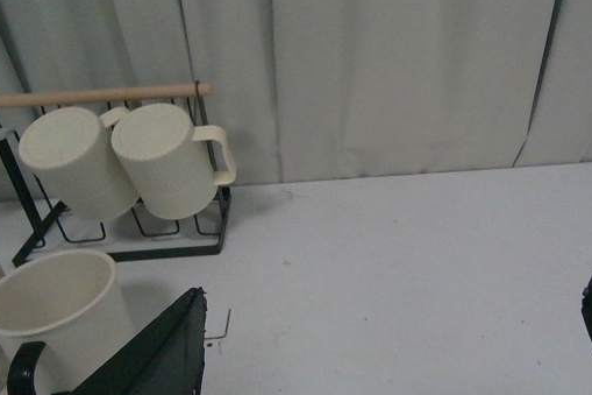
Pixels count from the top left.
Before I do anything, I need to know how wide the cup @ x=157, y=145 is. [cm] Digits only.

10.0

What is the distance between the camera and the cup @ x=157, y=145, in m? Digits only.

0.426

